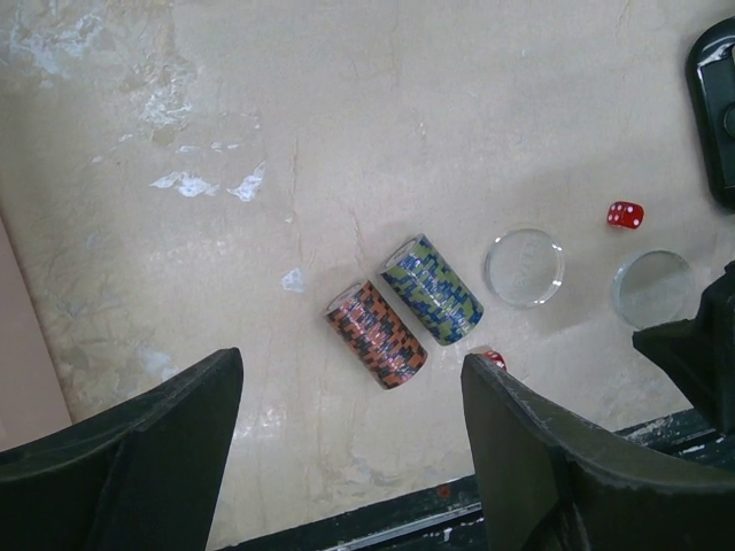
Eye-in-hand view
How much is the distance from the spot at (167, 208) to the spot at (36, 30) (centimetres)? Best guess: 13.1cm.
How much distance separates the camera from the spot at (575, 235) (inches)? Looks like 14.3in.
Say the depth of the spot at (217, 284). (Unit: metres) Looks like 0.339m.
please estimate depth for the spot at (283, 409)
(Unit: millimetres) I'd say 356mm.
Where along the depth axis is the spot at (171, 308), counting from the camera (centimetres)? Roughly 33.7cm from the viewpoint.
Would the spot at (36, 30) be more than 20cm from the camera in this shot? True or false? True.
